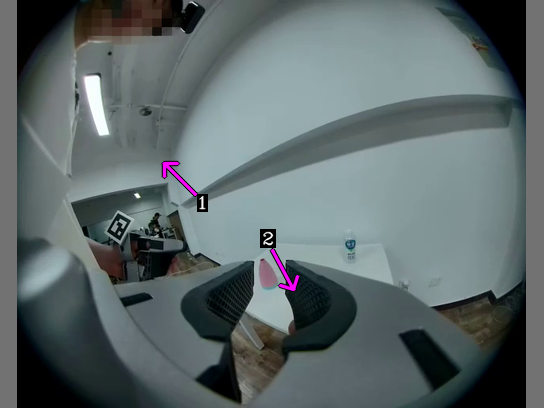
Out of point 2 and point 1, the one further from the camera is point 1.
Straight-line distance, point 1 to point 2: four hundred eleven centimetres.
